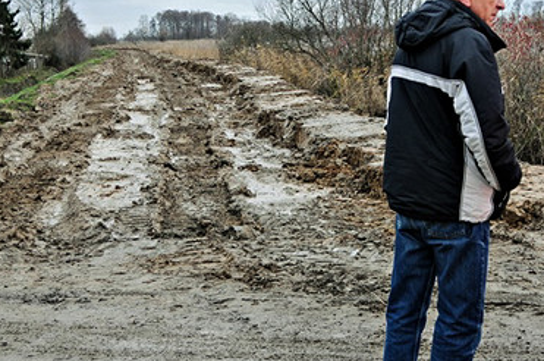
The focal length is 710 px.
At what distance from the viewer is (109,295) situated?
5.70 metres

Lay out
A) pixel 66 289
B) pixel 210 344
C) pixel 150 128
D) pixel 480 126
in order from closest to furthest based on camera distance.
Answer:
pixel 480 126 → pixel 210 344 → pixel 66 289 → pixel 150 128

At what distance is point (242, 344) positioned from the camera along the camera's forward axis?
4.55 meters

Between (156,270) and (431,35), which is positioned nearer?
(431,35)

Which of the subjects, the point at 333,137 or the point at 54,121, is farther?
the point at 54,121

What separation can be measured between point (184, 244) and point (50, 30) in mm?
66661

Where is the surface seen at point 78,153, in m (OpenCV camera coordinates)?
(-3.27, -0.45, 12.49)

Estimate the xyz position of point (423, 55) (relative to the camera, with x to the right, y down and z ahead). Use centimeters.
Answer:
(65, -54, 300)

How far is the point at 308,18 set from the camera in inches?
860

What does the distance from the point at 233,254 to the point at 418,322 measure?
350 cm

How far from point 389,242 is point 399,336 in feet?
11.1

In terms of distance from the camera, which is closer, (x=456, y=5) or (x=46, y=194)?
(x=456, y=5)

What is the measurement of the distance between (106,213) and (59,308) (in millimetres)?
3041

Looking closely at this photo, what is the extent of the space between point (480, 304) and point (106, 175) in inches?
326

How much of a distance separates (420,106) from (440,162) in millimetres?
258

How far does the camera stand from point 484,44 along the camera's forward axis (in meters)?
2.88

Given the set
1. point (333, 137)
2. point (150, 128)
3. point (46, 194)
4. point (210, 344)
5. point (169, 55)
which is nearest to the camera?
point (210, 344)

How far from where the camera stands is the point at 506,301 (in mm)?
4967

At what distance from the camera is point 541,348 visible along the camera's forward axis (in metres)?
4.15

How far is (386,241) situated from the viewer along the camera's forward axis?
6.64 metres

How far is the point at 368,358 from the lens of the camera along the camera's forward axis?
419 cm

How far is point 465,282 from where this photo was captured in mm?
3047

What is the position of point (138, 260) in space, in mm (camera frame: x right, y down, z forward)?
(-1228, 748, 6701)
